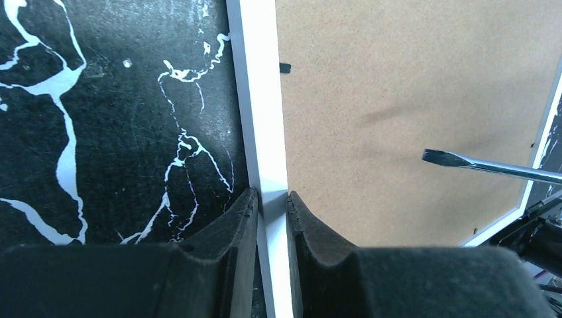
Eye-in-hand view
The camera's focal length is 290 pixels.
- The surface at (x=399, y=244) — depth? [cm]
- 23.0 centimeters
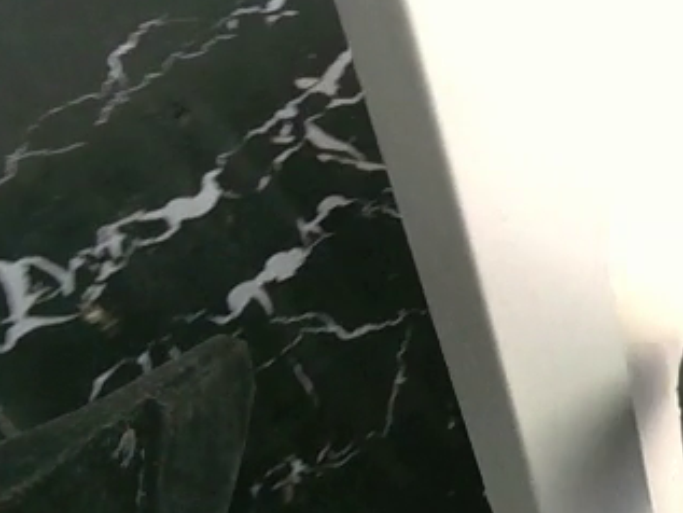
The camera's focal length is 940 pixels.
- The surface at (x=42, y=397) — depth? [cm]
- 28.0 centimeters
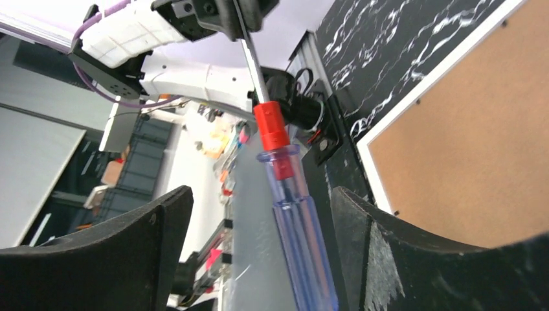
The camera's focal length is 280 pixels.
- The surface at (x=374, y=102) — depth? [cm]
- 42.4 centimeters
